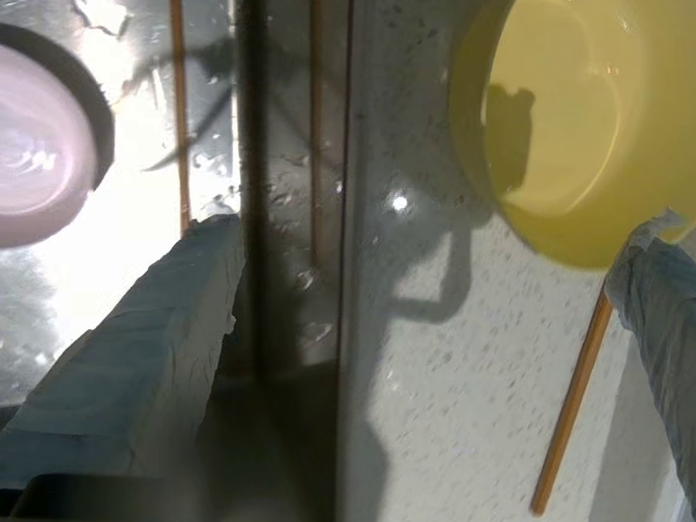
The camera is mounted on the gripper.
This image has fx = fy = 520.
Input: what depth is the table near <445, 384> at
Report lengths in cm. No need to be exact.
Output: Its depth is about 25 centimeters.
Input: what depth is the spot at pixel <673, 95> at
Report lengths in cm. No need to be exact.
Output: Its depth is about 21 centimeters.
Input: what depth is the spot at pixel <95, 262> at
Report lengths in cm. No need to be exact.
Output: Its depth is about 39 centimeters.
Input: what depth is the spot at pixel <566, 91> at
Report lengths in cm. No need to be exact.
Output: Its depth is about 22 centimeters.
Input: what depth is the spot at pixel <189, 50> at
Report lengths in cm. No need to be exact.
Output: Its depth is about 37 centimeters.
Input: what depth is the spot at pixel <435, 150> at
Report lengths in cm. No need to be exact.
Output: Its depth is about 21 centimeters.
